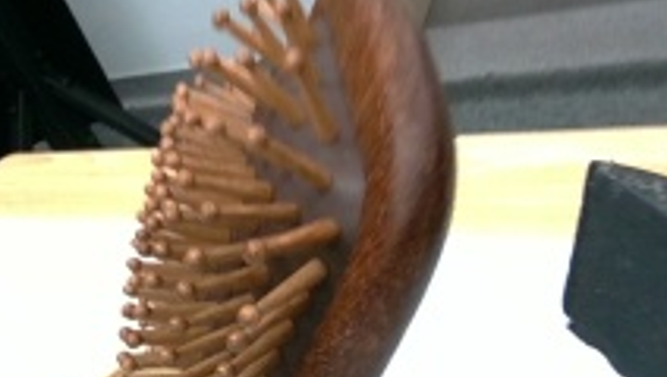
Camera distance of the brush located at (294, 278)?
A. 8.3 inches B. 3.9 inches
B
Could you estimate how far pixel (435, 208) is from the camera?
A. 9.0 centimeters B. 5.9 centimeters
A
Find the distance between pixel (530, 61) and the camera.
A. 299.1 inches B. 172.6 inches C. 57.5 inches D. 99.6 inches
C
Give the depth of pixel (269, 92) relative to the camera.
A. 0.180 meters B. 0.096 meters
B
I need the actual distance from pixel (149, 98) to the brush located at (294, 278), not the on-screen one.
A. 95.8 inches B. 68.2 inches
B
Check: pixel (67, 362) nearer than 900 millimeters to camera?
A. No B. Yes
B
